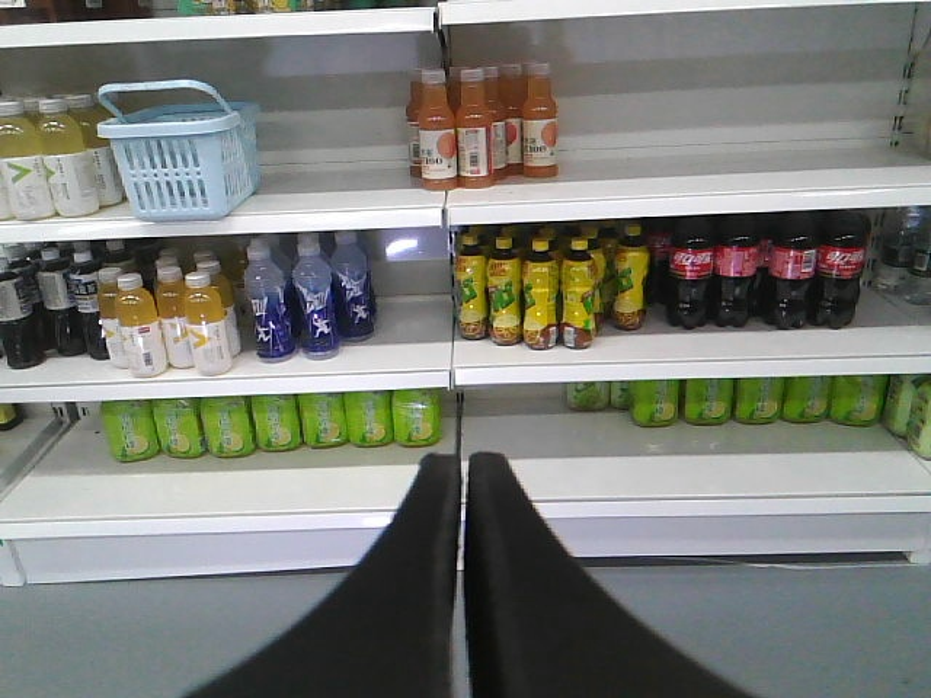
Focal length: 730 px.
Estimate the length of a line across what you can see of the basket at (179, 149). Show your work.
Physical size ≈ 24.9 cm
Edge pixels: (114, 151), (257, 148)
Apparent size = √((257 - 114)² + (151 - 148)²) = 143 px
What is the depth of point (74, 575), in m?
1.441
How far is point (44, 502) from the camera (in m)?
1.422
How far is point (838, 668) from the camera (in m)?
1.195
